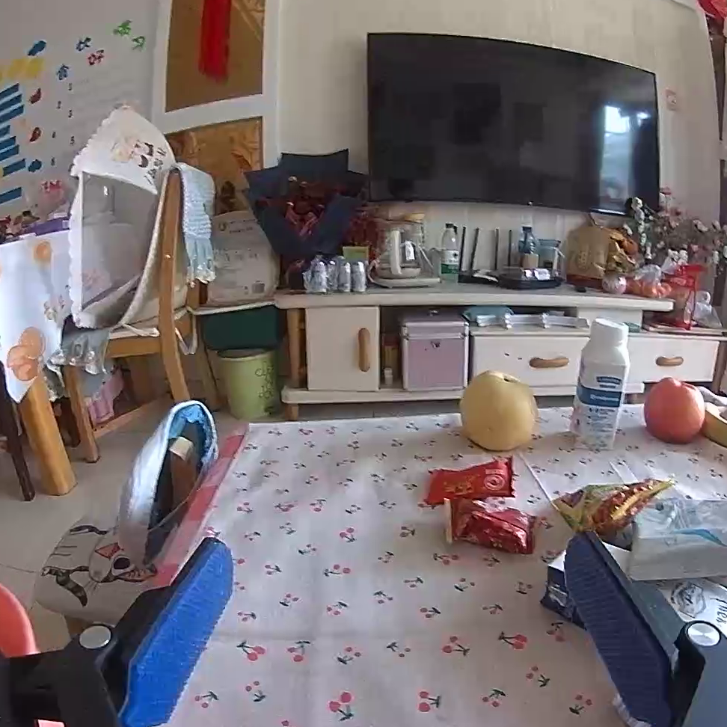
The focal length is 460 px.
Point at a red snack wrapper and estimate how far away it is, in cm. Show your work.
Position in the image: (489, 479)
Edges: (430, 486), (513, 476)
Size in pixels = sqrt((513 - 430)^2 + (486 - 476)^2) = 84 px
Actual size ≈ 7.2 cm
Distance = focal length * actual size / size in pixels = 460 * 7.2 / 84 = 39.4 cm
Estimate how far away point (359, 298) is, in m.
1.43
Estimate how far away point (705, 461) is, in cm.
42.4
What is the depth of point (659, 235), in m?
1.59
